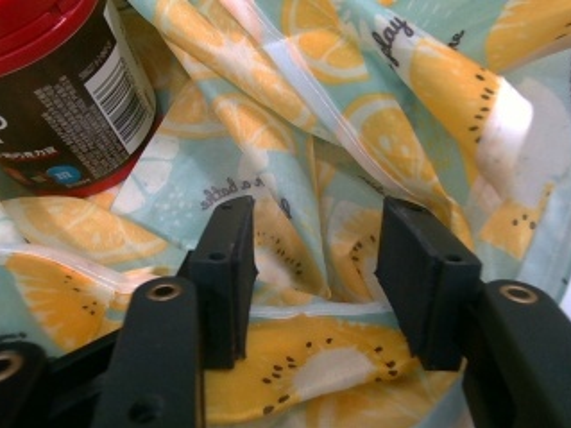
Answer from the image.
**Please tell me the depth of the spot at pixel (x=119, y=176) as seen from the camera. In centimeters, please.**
approximately 14.6 cm

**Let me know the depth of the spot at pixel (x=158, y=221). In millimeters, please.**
approximately 130 mm

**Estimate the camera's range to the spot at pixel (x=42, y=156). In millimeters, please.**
approximately 125 mm

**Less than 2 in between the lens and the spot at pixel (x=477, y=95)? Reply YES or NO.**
NO

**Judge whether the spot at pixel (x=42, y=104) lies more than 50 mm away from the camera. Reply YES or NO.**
YES

